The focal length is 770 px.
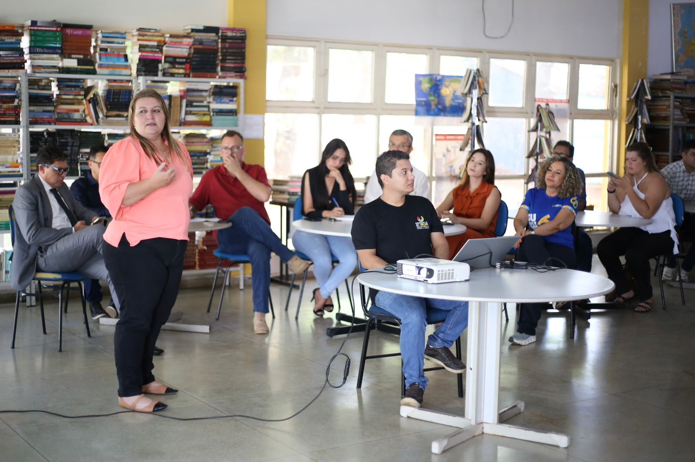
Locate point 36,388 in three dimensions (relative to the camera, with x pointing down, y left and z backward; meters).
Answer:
(0.81, 1.60, -3.98)

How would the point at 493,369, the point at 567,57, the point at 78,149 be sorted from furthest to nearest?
the point at 567,57 > the point at 78,149 > the point at 493,369

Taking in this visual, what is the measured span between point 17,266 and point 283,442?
8.11 ft

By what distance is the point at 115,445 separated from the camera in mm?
3217

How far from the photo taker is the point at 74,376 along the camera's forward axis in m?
4.20

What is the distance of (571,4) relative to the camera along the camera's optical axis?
8.77 m

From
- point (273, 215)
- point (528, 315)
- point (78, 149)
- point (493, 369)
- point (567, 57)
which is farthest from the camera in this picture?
point (567, 57)

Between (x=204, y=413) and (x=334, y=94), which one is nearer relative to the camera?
(x=204, y=413)

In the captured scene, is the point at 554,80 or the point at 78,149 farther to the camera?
the point at 554,80

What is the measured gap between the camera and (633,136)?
8.99 metres

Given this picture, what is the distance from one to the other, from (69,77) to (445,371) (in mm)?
3785

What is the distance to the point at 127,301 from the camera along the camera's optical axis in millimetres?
3504

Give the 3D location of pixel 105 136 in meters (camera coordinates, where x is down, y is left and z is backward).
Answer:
(-0.77, 1.97, -6.30)

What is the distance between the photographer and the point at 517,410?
3.65m

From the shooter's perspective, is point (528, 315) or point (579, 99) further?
point (579, 99)

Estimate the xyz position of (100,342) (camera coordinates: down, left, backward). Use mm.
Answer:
(712, 1573, -4934)

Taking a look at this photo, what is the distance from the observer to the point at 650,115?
30.1ft

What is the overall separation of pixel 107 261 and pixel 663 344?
358 centimetres

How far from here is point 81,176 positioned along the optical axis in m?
6.18

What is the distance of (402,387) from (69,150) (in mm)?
3683

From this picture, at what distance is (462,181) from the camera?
5.79m

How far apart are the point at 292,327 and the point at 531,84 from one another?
4.70 metres

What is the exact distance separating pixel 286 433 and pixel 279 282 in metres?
3.76
